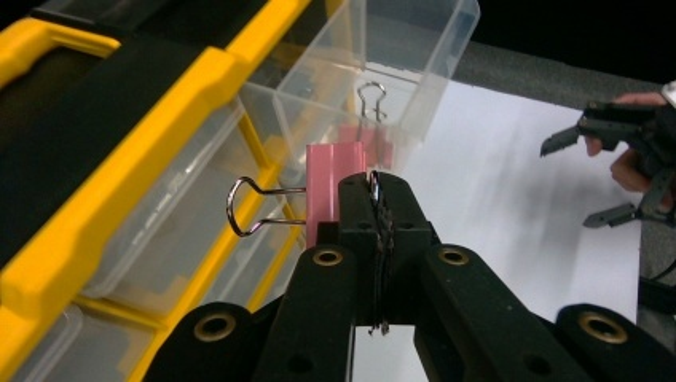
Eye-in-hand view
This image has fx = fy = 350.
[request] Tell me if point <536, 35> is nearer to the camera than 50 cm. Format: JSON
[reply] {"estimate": false}
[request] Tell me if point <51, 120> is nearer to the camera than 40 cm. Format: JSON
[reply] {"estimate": true}
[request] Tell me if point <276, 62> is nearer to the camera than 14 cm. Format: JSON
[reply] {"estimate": false}
